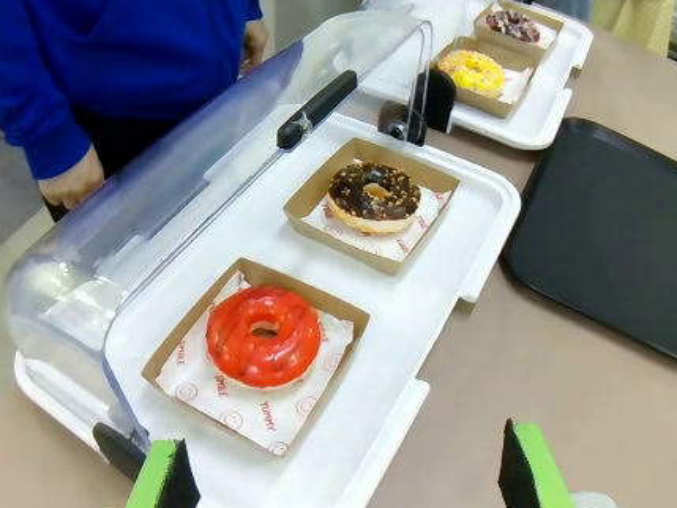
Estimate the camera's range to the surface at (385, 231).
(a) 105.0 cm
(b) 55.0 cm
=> (b)
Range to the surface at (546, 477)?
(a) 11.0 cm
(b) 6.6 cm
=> (a)
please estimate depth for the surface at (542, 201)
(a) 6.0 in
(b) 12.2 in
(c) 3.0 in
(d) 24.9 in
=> (d)
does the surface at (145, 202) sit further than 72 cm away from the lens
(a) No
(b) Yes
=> (a)
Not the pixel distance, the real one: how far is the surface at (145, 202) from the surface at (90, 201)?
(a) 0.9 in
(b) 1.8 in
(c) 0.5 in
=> (b)
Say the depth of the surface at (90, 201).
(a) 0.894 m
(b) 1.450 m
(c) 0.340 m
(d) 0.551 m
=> (c)
